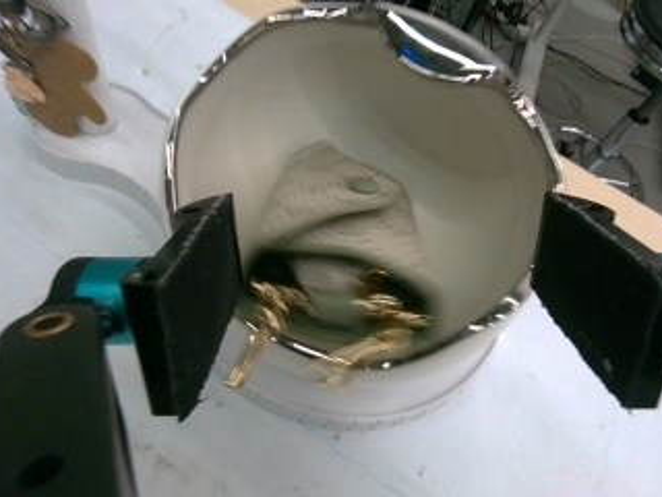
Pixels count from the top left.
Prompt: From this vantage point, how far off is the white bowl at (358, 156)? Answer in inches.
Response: About 7.9 inches.

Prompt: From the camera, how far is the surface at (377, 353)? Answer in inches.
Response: About 5.3 inches.

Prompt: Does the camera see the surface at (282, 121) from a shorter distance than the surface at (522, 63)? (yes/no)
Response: Yes.

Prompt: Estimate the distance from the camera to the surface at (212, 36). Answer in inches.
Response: About 11.9 inches.

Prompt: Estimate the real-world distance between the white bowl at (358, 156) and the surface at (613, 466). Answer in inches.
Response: About 7.2 inches.

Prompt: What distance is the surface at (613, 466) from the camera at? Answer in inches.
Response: About 7.8 inches.

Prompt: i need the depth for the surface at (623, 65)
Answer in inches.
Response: About 67.3 inches.

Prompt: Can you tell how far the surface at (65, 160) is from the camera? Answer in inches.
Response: About 8.6 inches.

